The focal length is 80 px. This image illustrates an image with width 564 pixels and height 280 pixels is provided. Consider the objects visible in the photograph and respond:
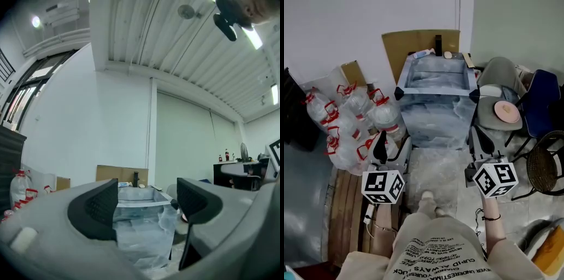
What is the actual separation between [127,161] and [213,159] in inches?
75.93

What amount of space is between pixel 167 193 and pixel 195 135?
1301mm

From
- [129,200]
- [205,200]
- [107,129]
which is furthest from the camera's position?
[107,129]

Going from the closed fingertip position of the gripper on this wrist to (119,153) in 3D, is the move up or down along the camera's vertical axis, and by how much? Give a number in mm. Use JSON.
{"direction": "down", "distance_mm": 120}

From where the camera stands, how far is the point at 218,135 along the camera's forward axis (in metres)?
1.69

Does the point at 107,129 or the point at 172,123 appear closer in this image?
the point at 107,129

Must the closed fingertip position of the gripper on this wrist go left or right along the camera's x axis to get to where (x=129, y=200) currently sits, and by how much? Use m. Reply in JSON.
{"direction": "left", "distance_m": 0.145}

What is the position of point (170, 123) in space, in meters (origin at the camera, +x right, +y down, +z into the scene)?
(0.583, -0.311, 1.481)

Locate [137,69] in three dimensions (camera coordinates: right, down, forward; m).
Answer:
(-0.080, -1.416, 1.365)

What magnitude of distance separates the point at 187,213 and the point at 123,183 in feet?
2.86

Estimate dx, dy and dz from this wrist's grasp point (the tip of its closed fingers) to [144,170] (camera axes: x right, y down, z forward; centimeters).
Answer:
(2.8, 32.5, 86.7)

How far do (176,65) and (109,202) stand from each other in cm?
214.2

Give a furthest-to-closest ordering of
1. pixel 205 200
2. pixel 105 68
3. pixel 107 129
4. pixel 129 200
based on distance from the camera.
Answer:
pixel 105 68 > pixel 107 129 > pixel 129 200 > pixel 205 200

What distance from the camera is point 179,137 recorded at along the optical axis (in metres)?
1.44

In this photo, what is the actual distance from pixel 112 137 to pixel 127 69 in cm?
140.7

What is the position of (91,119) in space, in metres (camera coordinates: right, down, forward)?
(-0.690, -0.291, 1.082)

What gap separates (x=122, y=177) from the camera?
92.3cm

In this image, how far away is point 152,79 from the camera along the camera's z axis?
144.7 centimetres

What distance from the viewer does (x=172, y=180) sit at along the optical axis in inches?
48.01

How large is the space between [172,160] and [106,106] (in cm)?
136.9

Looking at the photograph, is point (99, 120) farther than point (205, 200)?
Yes

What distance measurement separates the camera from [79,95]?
1.14m

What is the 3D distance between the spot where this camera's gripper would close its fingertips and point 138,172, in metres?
0.92

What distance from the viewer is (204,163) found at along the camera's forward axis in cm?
139.8

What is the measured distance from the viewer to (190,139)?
1.48 metres

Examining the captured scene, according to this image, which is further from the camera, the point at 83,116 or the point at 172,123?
the point at 172,123

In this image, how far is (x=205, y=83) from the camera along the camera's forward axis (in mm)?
1437
